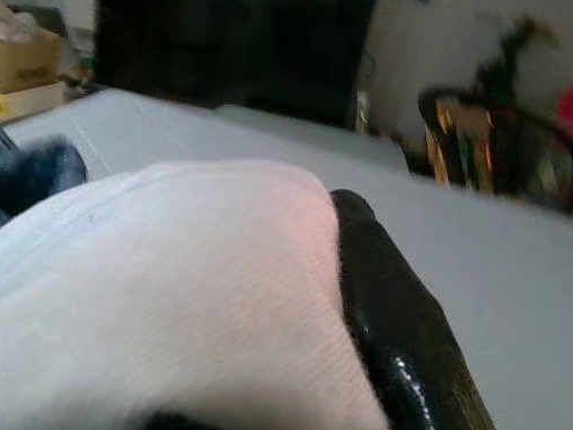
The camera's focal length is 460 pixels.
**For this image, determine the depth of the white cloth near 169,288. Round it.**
3 inches.

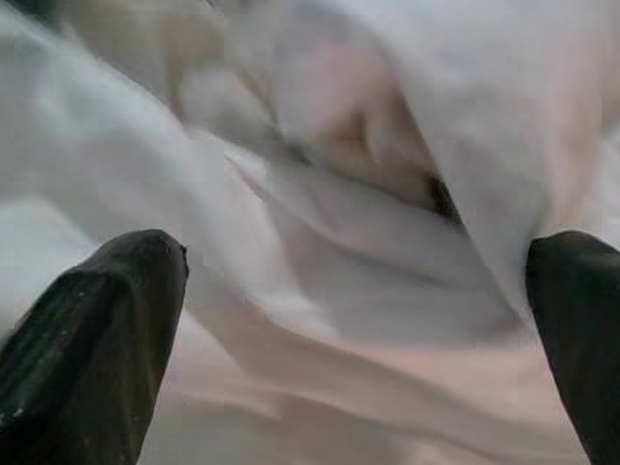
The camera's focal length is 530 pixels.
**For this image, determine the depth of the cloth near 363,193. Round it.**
5 inches.

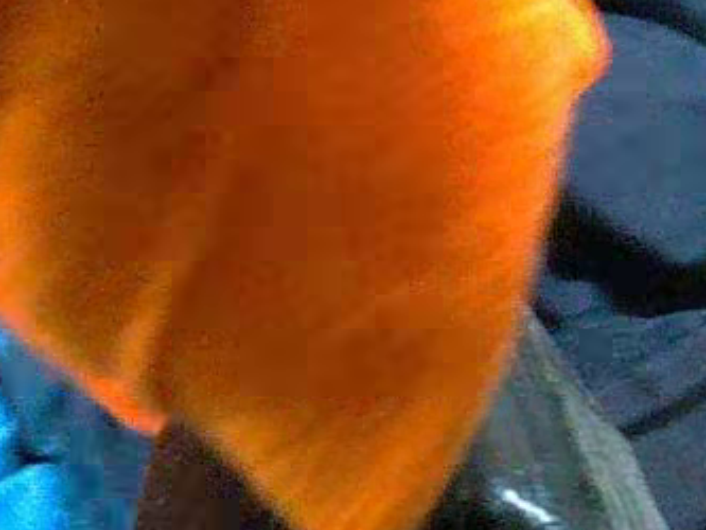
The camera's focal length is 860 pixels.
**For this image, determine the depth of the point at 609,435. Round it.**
3 inches.

